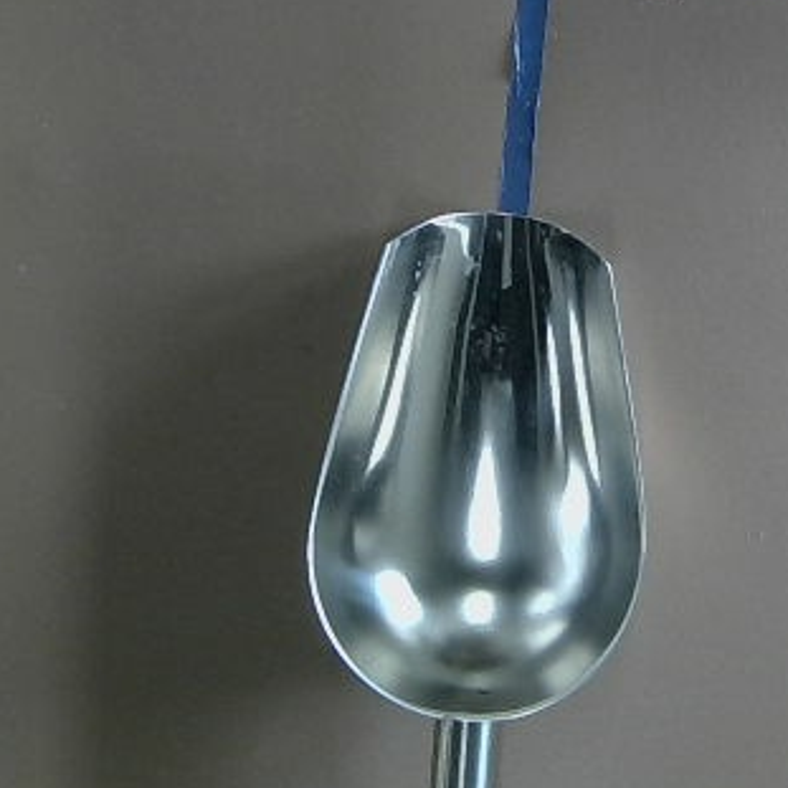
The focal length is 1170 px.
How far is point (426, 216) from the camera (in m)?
0.376
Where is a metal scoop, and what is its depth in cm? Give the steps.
Position in the image: (477, 515)
Opposite edges: (317, 500), (639, 571)
Apparent span = √((639 − 317)² + (571 − 500)²) = 330 px
Actual span ≈ 9.7 cm
Depth = focal length × actual span ÷ apparent span = 1170 × 9.7 ÷ 330 = 34.4 cm
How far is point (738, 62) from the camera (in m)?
0.374
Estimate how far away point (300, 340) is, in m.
0.377
